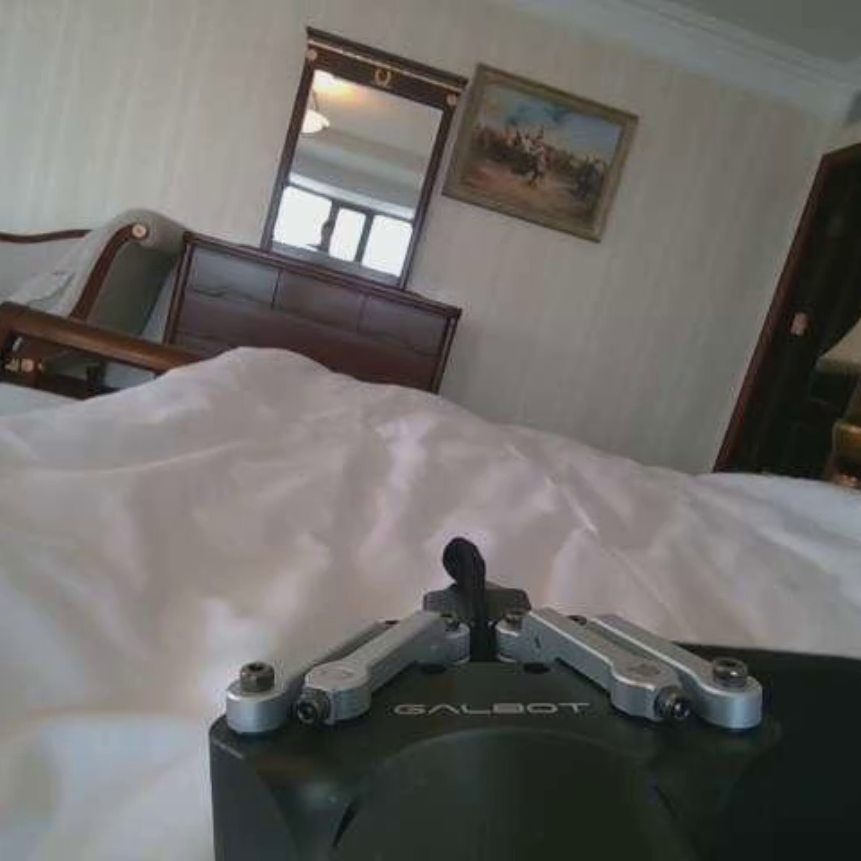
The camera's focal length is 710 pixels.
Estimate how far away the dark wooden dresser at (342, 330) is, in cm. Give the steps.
True size ≈ 114.0 cm
Endpoints: (176, 288), (447, 358)
Size in the image = √((447 − 176)² + (358 − 288)²) = 280 px
Distance from the camera = focal length × true size ÷ size in the image = 710 × 114.0 ÷ 280 = 289.1 cm
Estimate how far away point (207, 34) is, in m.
3.14
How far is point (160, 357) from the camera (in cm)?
146.3
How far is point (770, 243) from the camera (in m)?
3.55
